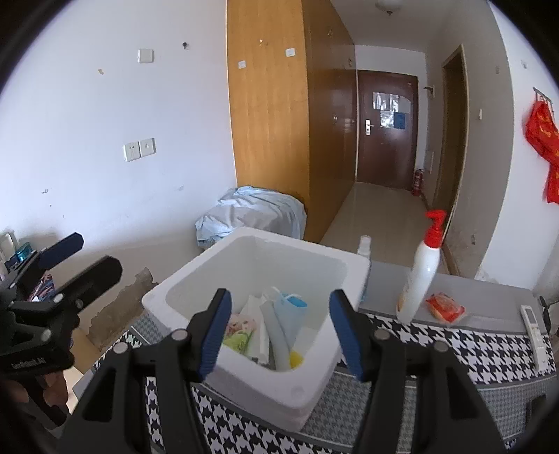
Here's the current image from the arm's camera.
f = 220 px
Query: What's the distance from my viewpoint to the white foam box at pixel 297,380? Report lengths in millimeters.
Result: It's 113 mm away.
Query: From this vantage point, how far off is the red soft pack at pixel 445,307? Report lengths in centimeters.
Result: Somewhere near 29.1 cm.
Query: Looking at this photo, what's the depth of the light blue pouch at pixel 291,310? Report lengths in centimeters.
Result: 21.9 cm or so.
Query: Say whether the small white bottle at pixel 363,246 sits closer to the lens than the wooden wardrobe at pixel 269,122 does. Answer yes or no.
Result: yes
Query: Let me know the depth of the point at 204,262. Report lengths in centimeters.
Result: Roughly 22.7 cm from the viewpoint.
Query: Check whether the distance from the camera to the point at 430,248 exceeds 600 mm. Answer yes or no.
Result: no
